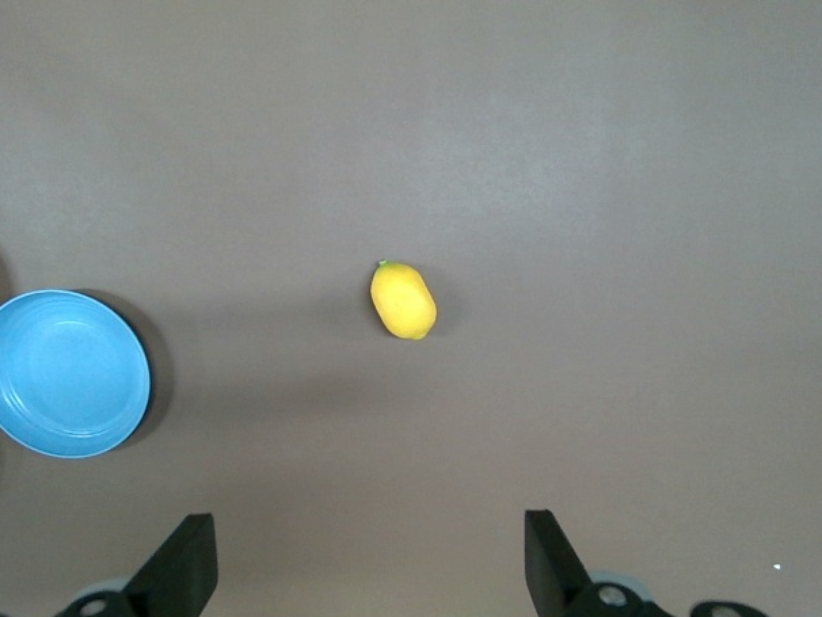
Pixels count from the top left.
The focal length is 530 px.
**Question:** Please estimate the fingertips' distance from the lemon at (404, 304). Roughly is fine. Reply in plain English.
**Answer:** My estimate: 393 millimeters.

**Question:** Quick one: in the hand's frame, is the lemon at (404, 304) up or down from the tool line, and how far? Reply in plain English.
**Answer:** You'd move 39 millimeters up.

